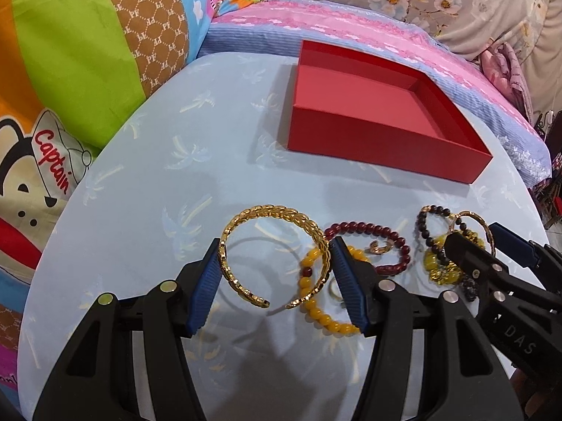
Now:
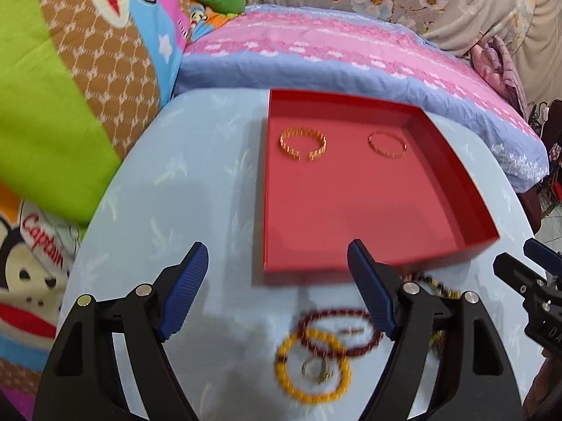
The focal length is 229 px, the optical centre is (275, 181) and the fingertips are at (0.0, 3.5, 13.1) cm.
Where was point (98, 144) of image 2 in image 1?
[129, 74]
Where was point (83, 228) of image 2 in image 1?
[97, 152]
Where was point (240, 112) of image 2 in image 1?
[266, 68]
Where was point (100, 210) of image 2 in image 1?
[120, 133]
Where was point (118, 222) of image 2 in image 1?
[138, 140]
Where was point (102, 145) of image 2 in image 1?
[131, 76]
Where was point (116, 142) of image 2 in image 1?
[144, 79]
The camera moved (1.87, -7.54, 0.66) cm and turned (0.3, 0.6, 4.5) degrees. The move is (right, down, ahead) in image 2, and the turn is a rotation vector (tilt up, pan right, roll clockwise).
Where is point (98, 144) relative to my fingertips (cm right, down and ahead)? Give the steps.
Same point in image 1: (129, 74)
Lens distortion: too large to triangulate
Depth by eye ≈ 22.1 cm
Right of the camera ≈ -22.1 cm
Down from the camera ≈ -4.7 cm
Offset = (right, down, depth) − fingertips = (-22.1, -4.7, 22.1) − (0.0, 3.5, 13.1) = (-22.1, -8.2, 9.0) cm
Between the fingers? no
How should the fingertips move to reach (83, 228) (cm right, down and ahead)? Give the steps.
Same point in image 1: (97, 152)
Lens distortion: too large to triangulate
Depth by eye ≈ 21.3 cm
Right of the camera ≈ -24.7 cm
Down from the camera ≈ 6.0 cm
Offset = (right, down, depth) − fingertips = (-24.7, 6.0, 21.3) − (0.0, 3.5, 13.1) = (-24.7, 2.5, 8.2) cm
Between the fingers? no
